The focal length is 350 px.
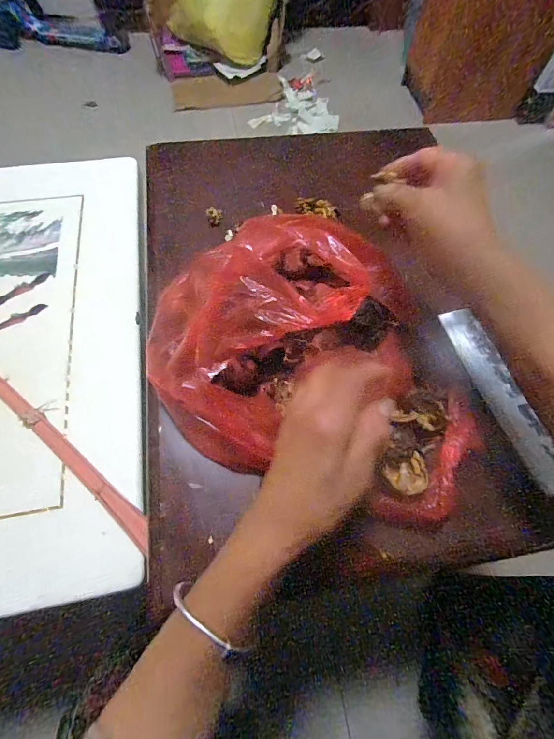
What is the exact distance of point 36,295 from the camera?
462 mm

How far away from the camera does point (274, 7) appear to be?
1376 millimetres

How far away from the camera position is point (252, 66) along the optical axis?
1.49m

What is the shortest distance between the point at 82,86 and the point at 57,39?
33.2 centimetres

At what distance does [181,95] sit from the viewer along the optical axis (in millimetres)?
1522

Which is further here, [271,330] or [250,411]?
[250,411]

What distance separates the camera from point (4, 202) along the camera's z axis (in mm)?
529

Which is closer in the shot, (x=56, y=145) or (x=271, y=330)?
(x=271, y=330)

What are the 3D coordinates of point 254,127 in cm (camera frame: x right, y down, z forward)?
(-9.2, -97.0, 139.7)

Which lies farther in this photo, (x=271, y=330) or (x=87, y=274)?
(x=87, y=274)

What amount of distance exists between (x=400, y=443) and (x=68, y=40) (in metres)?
2.23

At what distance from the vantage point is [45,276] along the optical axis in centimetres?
47.3

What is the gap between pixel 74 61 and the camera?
1.49m

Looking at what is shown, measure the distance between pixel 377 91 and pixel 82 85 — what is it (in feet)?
4.13

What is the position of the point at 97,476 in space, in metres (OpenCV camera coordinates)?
(-0.185, 0.110, 0.359)

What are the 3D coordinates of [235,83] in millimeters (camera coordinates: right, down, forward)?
(-181, -1254, 1524)

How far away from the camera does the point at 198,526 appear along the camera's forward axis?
28.8 cm

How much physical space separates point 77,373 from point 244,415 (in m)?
0.24

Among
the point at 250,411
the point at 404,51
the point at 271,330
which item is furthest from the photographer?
the point at 404,51

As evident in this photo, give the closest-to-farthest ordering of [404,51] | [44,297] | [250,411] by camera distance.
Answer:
[250,411] < [44,297] < [404,51]

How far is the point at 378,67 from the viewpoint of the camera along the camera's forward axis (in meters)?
1.47

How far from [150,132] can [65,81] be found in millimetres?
402

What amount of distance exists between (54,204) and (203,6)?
1443mm
